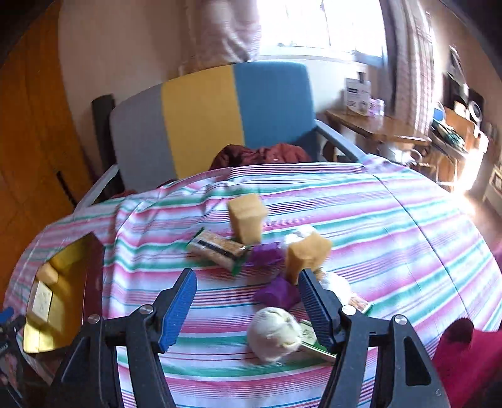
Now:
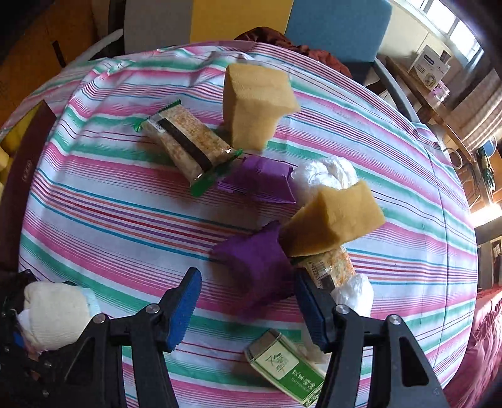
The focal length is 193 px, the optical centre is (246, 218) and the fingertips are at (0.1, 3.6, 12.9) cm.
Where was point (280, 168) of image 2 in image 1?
[272, 246]
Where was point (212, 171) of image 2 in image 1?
[239, 260]
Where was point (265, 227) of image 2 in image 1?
[276, 277]
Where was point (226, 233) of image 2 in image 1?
[257, 288]
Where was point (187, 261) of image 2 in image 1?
[241, 308]
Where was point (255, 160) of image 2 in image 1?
[258, 247]
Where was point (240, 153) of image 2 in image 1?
[249, 247]
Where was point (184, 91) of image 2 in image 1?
[202, 220]
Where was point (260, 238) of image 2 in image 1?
[274, 281]
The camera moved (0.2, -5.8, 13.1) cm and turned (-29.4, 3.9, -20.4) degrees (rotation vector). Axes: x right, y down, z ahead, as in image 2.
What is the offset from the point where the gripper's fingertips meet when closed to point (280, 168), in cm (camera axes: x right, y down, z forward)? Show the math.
In image 1: (272, 246)
Lens distortion: too large to triangulate
Depth ~ 14.3 cm
Right of the camera ~ 2.6 cm
Down from the camera ~ -3.9 cm
From the fingertips = (right, down, depth) - fingertips = (2.6, -3.9, 14.3) - (0.1, 3.6, 12.9) = (2.5, -7.5, 1.4) cm
Would the fingertips close on that exact spot? no
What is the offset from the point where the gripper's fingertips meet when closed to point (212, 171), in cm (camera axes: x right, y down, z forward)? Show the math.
In image 1: (239, 260)
Lens distortion: small
Corrected for the turn = (239, 260) rotated by (29.4, -3.9, 20.4) degrees = (229, 153)
Parallax in y = 153 - 171 = -18 px
Pixels from centre = 153 - 218 = -65 px
Depth = (focal length * move down - pixels from centre * move ahead) / parallax = (193 * (-5.8) - (-65) * 13.1) / (-18) = (-1119.4 - (-851.5)) / (-18) = -267.9 / (-18) = 14.9 cm
Right of the camera ~ -2.7 cm
Down from the camera ~ -3.8 cm
From the fingertips = (right, down, depth) - fingertips = (-2.7, -3.8, 14.9) - (0.1, 3.6, 12.9) = (-2.8, -7.4, 2.0) cm
Would the fingertips close on that exact spot? no
